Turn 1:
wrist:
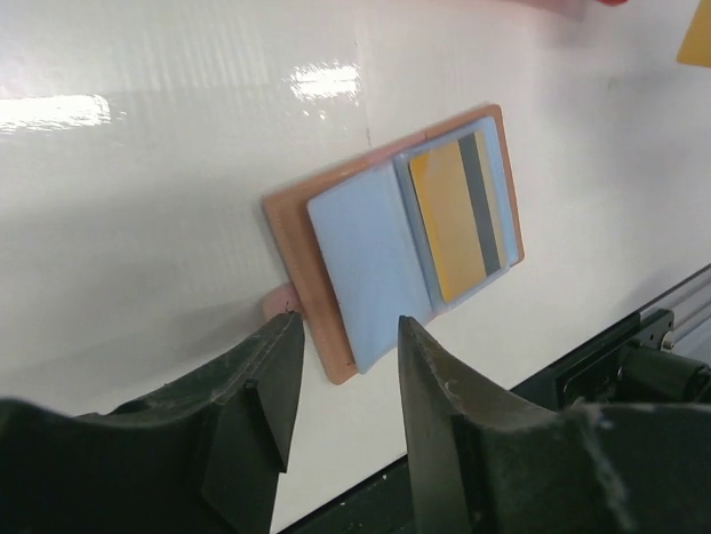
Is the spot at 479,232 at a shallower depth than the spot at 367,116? No.
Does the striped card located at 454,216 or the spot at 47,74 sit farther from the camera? striped card located at 454,216
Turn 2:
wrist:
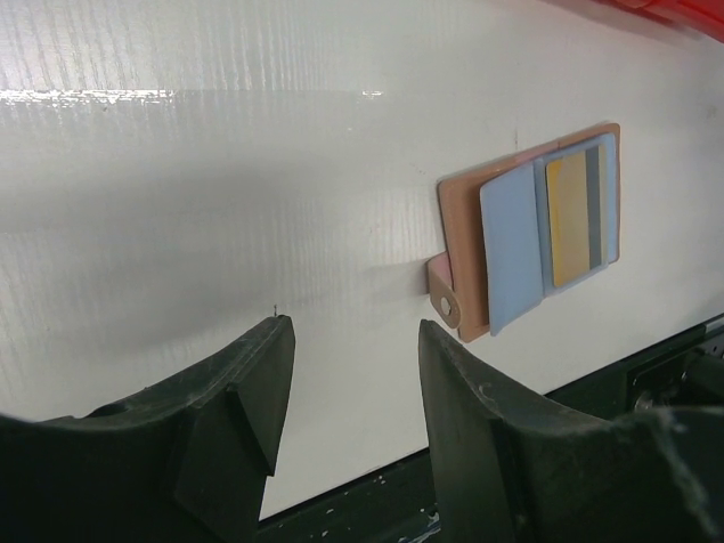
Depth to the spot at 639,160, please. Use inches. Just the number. 13.3
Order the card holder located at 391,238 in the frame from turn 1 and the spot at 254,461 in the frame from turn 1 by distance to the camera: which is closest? spot at 254,461 in the frame from turn 1
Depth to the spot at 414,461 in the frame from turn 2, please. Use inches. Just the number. 11.3
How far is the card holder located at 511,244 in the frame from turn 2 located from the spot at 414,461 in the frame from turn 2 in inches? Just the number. 6.0
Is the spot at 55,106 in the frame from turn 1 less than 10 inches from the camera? Yes.
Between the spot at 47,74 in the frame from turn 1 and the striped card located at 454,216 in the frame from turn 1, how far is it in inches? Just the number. 7.6
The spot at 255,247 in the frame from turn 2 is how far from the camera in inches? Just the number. 8.1
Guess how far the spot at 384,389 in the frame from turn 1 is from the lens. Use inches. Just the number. 10.1
